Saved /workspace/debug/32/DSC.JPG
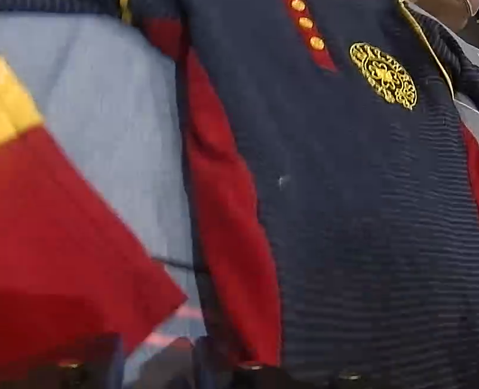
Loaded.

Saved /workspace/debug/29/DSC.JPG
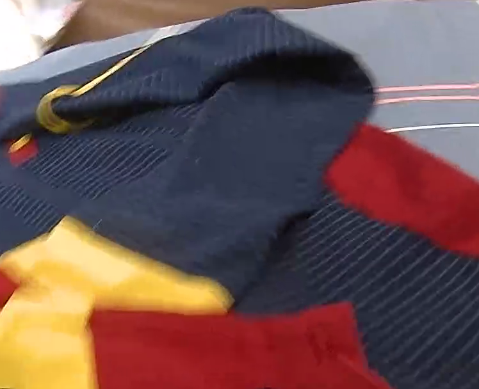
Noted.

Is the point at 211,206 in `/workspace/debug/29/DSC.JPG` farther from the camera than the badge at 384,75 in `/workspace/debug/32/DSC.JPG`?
no
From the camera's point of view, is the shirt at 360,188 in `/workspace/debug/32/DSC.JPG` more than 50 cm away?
no
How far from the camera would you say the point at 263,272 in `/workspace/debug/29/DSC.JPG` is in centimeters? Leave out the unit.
21.1
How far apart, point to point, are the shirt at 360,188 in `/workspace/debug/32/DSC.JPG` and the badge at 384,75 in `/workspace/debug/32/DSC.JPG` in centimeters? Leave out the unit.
16.0
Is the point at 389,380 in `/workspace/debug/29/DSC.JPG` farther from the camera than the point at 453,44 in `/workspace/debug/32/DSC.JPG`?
no
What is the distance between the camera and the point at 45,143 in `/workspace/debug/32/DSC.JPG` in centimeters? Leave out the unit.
17.3
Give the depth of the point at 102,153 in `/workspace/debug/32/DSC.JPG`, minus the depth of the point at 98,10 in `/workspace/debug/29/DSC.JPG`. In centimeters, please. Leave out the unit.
-92.1
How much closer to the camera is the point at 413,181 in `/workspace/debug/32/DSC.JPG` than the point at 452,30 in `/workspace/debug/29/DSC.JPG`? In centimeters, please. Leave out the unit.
4.9
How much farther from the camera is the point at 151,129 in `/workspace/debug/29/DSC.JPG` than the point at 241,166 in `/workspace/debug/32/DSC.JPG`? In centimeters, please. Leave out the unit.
9.8
